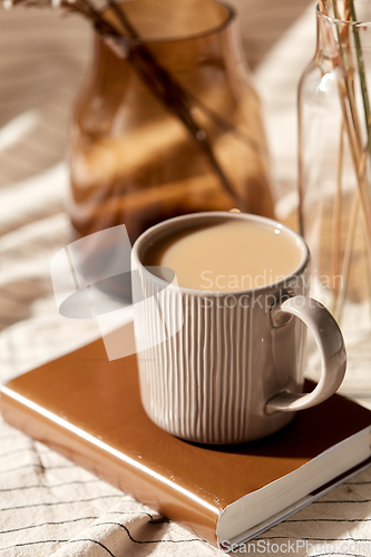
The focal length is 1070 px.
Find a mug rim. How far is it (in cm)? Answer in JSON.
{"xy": [218, 215], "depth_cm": 55.4}
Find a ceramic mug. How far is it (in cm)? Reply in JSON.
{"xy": [227, 345], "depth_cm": 50.4}
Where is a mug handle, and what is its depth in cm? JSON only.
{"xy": [326, 351], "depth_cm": 48.7}
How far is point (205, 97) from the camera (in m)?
0.69
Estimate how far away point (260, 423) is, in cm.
53.0
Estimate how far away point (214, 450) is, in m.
0.53
